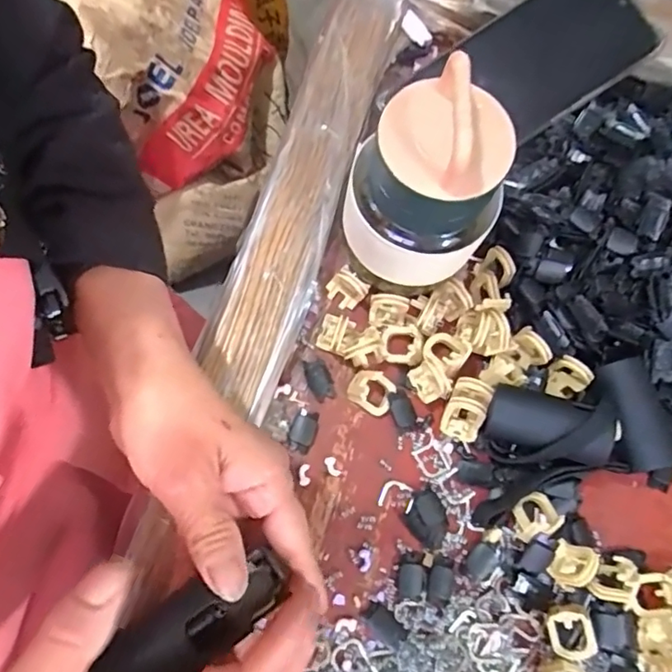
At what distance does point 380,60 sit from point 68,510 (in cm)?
33.9

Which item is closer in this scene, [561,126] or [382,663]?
[382,663]

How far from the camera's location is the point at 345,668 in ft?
0.912

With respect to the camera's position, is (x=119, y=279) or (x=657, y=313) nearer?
(x=119, y=279)

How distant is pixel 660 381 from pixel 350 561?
205 millimetres

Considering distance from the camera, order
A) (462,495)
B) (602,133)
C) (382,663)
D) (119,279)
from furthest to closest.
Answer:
(602,133)
(462,495)
(382,663)
(119,279)

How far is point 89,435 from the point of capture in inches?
12.51

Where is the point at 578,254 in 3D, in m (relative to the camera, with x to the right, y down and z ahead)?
(0.141, -0.047, 0.326)

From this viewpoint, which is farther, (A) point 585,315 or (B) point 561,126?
(B) point 561,126

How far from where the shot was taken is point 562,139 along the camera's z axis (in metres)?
0.348

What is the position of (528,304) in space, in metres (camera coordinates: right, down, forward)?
(0.109, -0.018, 0.317)

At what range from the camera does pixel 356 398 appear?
308 millimetres

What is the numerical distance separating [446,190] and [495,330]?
0.384 ft

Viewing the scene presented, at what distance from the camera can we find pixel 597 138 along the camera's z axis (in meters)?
0.346

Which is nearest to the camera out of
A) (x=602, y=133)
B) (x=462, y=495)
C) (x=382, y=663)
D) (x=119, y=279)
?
(x=119, y=279)

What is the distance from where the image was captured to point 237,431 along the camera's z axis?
225 millimetres

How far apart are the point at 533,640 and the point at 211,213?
78.3 cm

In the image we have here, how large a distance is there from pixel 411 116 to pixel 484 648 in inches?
10.35

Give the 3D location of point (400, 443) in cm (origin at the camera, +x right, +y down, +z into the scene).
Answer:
(3.6, 6.1, 31.4)

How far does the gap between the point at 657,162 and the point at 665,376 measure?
12.6 cm

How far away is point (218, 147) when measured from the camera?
2.687 ft

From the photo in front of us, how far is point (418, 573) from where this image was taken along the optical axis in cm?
29.2

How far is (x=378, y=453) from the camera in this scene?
0.313 metres
